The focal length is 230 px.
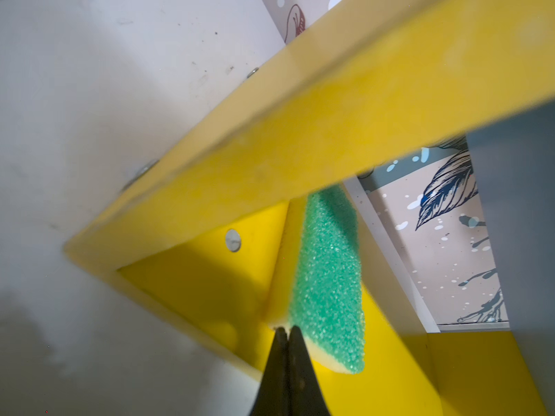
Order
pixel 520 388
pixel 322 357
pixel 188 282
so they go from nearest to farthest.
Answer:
1. pixel 188 282
2. pixel 322 357
3. pixel 520 388

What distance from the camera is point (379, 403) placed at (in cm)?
18.7

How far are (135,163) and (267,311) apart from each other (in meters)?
0.084

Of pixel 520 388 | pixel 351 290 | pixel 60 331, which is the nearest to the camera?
pixel 60 331

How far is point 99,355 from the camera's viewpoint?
7.2cm

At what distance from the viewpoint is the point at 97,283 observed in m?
0.076

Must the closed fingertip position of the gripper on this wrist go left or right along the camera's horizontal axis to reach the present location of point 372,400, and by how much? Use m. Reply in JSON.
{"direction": "right", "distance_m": 0.071}

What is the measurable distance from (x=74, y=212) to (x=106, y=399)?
5.3cm

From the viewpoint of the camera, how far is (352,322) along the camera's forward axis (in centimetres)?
13.6

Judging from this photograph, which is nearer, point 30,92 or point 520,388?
point 30,92

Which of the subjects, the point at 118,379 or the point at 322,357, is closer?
the point at 118,379

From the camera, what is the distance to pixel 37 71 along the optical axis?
7.9 centimetres

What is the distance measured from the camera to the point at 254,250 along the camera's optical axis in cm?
12.0

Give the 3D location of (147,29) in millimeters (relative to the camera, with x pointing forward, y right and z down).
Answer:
(119, -66, -84)

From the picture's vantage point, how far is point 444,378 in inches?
14.72

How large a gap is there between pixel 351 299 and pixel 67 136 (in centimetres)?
15.1

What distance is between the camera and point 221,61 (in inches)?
6.40

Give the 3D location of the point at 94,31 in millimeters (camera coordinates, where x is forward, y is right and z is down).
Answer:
(97, -75, -68)

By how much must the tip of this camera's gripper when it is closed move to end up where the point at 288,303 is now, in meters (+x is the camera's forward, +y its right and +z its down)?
(0.013, 0.002, -0.008)

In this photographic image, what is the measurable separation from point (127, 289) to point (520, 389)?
0.499 m

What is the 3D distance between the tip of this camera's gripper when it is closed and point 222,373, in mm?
32

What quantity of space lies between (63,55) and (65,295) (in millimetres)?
78

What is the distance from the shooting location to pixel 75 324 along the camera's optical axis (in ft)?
0.229

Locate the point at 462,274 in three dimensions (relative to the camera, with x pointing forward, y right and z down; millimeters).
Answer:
(553, 450, 151)

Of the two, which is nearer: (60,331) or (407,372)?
(60,331)

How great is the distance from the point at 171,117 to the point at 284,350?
0.109 m

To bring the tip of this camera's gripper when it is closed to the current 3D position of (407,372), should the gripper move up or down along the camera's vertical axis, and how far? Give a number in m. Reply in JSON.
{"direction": "down", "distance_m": 0.129}
